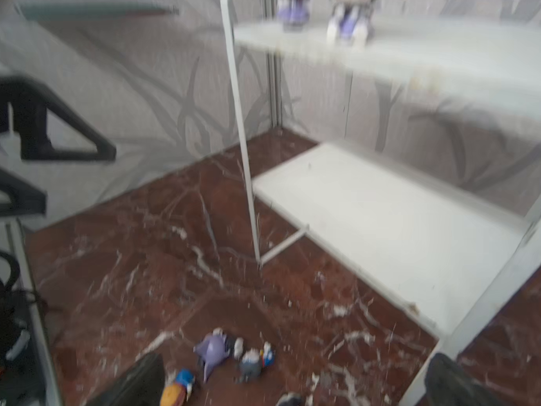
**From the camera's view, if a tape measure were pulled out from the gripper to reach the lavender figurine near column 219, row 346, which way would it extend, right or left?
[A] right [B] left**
B

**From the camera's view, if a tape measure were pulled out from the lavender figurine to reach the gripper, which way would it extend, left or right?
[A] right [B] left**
A

